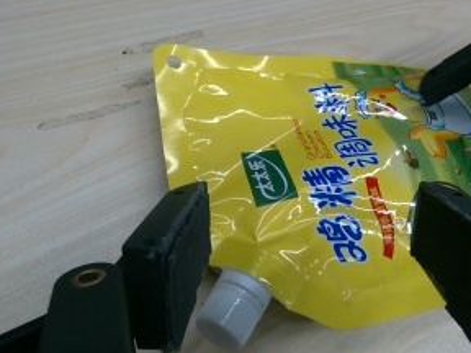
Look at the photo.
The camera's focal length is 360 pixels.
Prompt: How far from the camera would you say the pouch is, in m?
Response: 0.164 m

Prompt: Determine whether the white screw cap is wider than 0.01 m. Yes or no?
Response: yes

